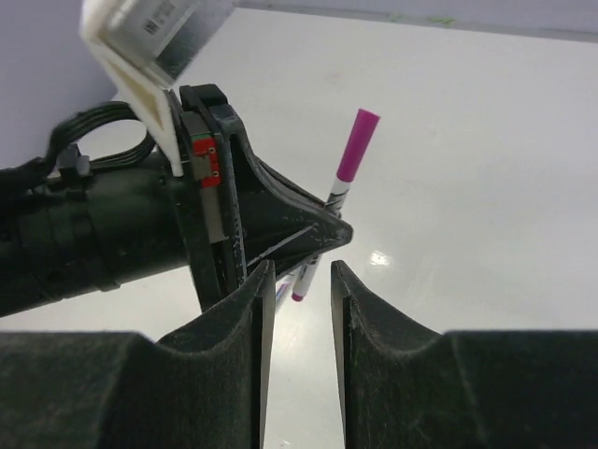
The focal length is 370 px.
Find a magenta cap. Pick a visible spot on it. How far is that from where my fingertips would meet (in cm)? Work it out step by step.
Where the fingertips would meet: pixel (302, 268), depth ≈ 15.0 cm
Magenta cap: pixel (366, 121), depth ≈ 19.6 cm
Ahead = object depth − fingertip depth = 19.6 − 15.0 = 4.6 cm
Right of the fingertips ≈ 3.4 cm
Down from the fingertips ≈ -7.4 cm
Total distance = √(ahead² + right² + down²) = √(4.6² + 3.4² + (-7.4)²) = 9.4 cm
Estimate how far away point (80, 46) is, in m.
0.592
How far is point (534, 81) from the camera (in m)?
0.422
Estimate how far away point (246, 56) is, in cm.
58.1
